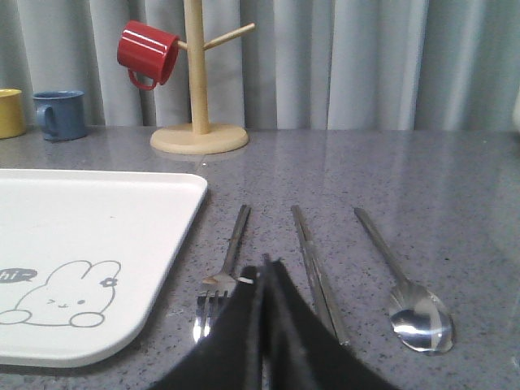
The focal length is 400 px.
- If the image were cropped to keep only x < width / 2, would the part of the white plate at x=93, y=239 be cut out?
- no
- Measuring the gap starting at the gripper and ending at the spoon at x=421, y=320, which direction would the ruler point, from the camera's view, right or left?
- right
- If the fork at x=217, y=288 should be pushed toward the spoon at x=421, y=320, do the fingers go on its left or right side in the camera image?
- left
